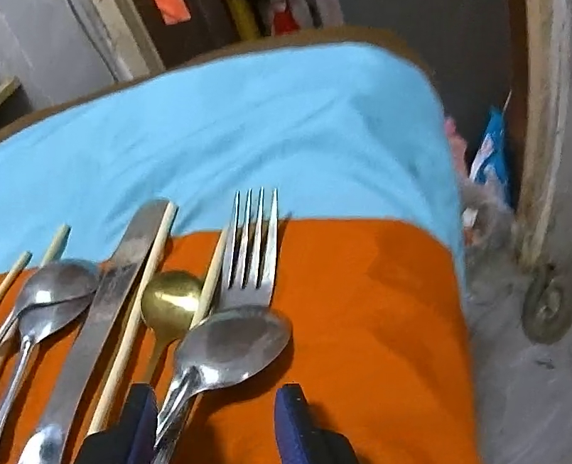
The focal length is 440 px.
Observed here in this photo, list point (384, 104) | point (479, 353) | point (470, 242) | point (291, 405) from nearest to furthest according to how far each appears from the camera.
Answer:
point (291, 405) < point (384, 104) < point (479, 353) < point (470, 242)

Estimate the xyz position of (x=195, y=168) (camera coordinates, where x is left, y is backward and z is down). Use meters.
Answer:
(0.048, -0.230, -0.035)

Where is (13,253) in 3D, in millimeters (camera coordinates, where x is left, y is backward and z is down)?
(166, -231, 10)

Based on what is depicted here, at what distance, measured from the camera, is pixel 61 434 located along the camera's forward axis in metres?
0.134

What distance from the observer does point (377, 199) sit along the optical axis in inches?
7.55

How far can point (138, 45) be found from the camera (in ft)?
2.195

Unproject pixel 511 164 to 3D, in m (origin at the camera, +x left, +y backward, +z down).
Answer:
(-0.539, -0.929, -0.169)

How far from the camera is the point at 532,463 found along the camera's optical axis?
669 millimetres

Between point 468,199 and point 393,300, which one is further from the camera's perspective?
point 468,199

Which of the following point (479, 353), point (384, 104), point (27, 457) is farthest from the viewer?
point (479, 353)

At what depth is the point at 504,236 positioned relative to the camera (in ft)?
3.151

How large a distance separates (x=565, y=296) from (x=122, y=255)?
39.57 inches

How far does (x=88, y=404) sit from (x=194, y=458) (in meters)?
0.053

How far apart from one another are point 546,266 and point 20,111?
121.5cm

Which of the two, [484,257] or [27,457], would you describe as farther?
[484,257]

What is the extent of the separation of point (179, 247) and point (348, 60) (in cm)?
15.7

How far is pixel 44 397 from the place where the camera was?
150 millimetres

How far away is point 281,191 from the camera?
0.203 meters

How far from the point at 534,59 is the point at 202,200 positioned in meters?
0.734

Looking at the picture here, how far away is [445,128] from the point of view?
24.9cm

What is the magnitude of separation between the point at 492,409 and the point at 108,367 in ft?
2.793

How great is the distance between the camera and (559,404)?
733 mm

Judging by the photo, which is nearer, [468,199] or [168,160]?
[168,160]
